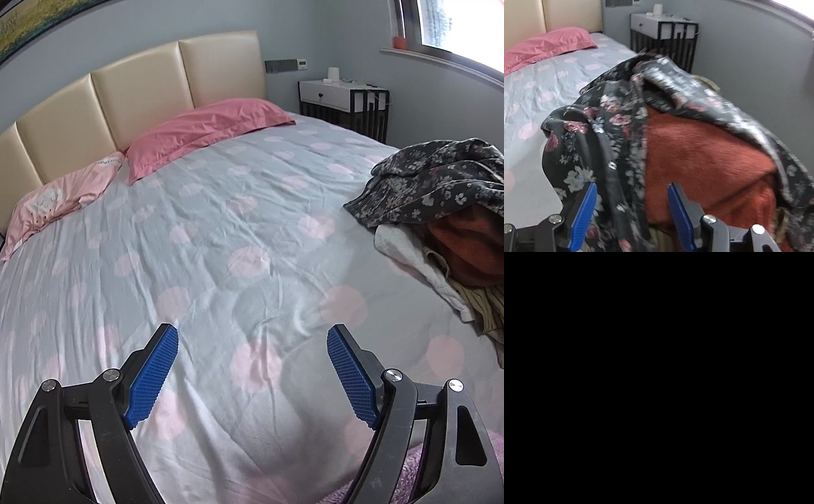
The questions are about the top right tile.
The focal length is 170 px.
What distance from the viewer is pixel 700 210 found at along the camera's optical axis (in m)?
0.082

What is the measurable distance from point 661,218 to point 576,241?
0.097 meters

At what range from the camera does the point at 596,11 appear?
3.648 ft

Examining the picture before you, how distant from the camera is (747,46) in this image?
991mm

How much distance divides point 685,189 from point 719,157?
40 mm

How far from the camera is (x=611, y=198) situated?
0.134 metres

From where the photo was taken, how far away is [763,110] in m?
1.059

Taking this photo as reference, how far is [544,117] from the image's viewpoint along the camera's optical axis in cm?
44.3

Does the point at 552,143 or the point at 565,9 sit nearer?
the point at 552,143

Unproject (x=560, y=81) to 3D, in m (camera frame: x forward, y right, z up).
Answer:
(0.604, -0.388, 0.189)

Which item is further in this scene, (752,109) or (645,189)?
(752,109)

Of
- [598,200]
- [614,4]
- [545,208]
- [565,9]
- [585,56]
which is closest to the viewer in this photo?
[598,200]

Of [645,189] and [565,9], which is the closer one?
[645,189]

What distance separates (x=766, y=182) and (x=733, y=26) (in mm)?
1219

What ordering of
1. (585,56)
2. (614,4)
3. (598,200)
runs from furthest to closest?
1. (614,4)
2. (585,56)
3. (598,200)

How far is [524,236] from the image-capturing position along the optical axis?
0.050 meters

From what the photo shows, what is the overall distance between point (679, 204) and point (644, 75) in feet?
0.575

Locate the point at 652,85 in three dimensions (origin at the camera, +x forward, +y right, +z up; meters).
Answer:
(0.206, -0.007, 0.048)

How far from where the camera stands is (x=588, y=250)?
16.6cm

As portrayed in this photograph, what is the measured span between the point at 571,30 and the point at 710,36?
1.010 meters

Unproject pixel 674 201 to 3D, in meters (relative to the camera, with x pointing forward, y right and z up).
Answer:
(0.095, 0.010, -0.044)

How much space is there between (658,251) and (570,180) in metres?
0.111

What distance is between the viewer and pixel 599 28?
1.236m
